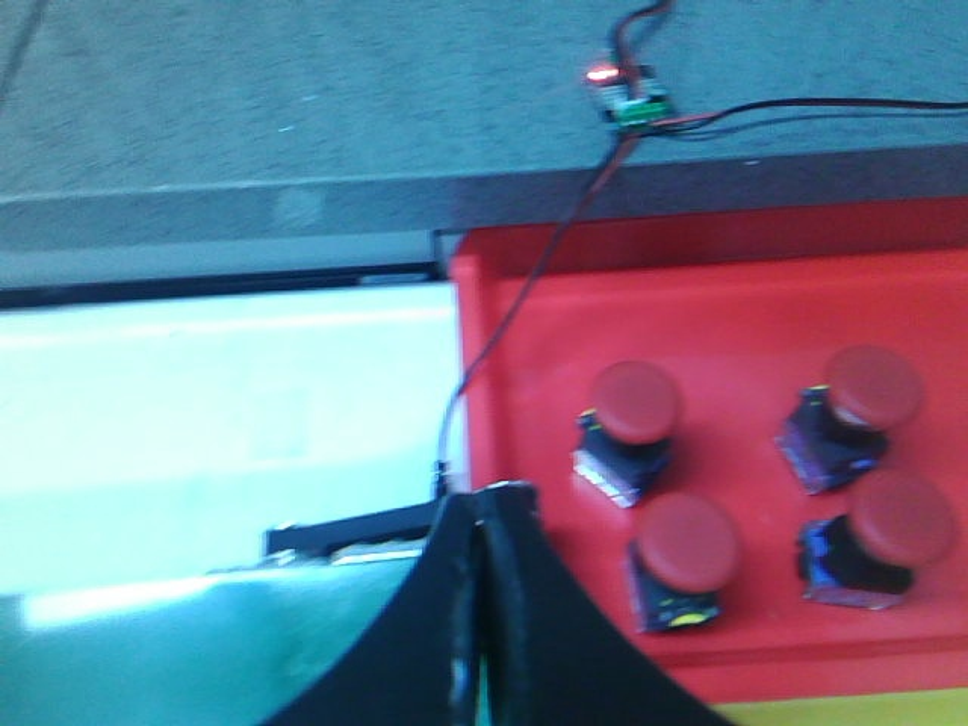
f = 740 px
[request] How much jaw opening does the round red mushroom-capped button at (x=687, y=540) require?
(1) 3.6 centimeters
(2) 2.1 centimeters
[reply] 1
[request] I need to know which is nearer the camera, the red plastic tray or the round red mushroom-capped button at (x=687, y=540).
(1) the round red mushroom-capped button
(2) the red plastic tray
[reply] 1
